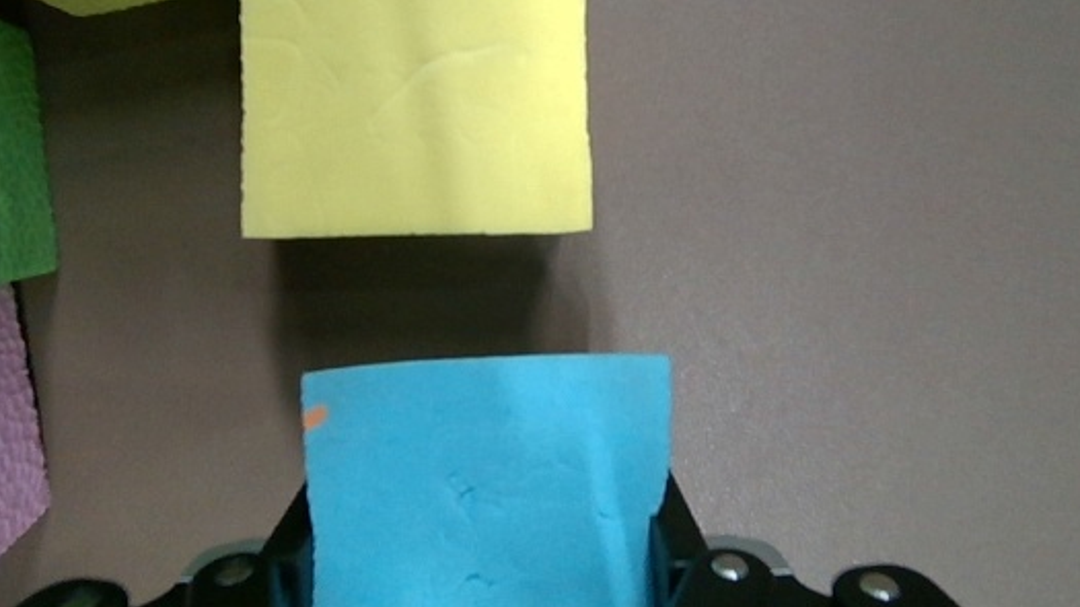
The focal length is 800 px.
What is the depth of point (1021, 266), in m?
0.21
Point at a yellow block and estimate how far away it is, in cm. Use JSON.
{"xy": [412, 31], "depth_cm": 14.1}
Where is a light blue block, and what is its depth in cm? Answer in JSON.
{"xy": [486, 492], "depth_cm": 12.8}
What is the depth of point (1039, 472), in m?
0.21
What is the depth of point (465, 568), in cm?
12.5
